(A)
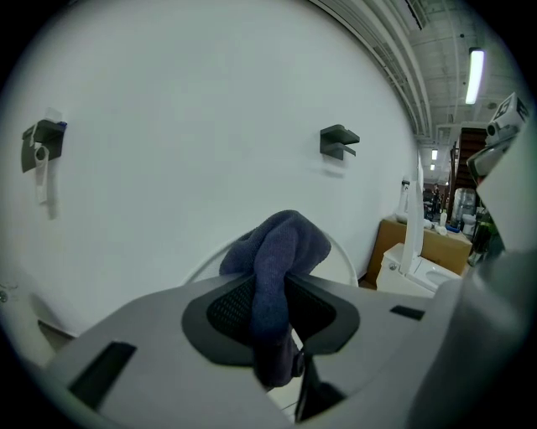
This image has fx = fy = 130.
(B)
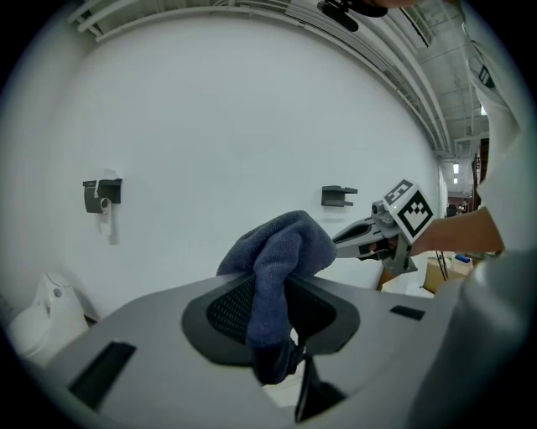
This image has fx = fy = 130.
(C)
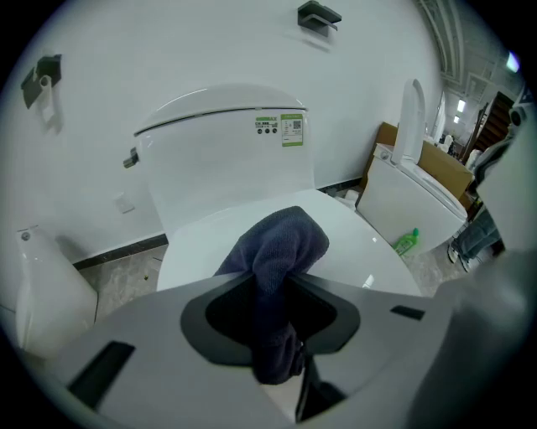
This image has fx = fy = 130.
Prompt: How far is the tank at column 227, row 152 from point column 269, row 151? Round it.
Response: 9cm.

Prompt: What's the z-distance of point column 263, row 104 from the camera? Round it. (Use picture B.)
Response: 48cm.

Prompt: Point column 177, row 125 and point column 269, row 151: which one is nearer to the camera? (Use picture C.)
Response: Point column 177, row 125.

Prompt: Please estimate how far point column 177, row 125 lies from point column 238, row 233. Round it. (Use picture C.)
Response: 21cm.

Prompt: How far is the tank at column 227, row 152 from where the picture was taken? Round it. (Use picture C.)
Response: 23cm.

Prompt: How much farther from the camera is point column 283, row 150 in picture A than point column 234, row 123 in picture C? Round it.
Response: 18cm.

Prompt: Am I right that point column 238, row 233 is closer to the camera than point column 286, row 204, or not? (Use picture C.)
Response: Yep.

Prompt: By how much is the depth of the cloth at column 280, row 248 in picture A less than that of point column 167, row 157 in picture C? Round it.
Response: 8cm.

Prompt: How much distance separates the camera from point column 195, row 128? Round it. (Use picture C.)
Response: 18cm.

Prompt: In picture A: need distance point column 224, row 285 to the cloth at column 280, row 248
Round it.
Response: 5cm.

